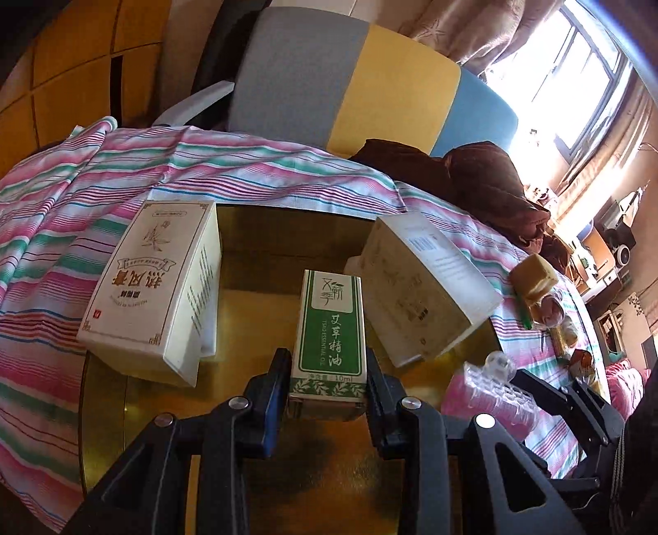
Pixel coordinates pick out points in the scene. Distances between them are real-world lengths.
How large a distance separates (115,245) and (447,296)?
0.267 m

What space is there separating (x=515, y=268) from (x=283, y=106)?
0.822 metres

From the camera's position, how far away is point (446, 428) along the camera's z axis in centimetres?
6.8

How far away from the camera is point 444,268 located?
0.145 m

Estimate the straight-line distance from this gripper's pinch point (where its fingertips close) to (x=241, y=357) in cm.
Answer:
6.6

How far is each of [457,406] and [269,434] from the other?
0.367 feet

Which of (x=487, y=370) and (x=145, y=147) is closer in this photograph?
(x=487, y=370)

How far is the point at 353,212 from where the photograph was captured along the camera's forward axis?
290mm

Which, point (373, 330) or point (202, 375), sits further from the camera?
point (373, 330)

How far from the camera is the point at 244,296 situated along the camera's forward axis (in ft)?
0.621

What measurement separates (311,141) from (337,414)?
89.2 cm

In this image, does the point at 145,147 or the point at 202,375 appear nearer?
the point at 202,375

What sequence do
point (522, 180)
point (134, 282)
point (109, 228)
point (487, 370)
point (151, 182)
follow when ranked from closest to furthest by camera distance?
point (134, 282) < point (487, 370) < point (109, 228) < point (151, 182) < point (522, 180)

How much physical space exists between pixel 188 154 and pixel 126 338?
29.8 centimetres

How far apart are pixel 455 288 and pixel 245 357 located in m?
0.142

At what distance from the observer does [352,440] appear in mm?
150

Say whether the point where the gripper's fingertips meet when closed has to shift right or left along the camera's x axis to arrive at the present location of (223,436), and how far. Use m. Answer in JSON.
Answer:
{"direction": "left", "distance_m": 0.029}

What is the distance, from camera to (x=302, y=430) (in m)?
0.146

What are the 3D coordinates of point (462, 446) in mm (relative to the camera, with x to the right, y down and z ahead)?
(46, 53, 62)

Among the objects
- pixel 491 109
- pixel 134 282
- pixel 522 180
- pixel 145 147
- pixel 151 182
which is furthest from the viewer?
pixel 522 180

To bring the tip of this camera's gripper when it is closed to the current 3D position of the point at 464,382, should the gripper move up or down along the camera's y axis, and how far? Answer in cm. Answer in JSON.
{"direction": "down", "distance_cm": 2.0}

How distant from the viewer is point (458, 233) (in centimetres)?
34.9

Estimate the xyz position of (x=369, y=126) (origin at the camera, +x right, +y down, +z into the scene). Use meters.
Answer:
(0.160, -0.564, 0.745)

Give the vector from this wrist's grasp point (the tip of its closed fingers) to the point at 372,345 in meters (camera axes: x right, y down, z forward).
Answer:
(0.038, 0.010, 0.059)

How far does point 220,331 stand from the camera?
167mm

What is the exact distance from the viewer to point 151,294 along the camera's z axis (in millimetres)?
92

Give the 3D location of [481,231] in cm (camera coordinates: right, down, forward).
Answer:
(30.2, -10.7, 40.6)
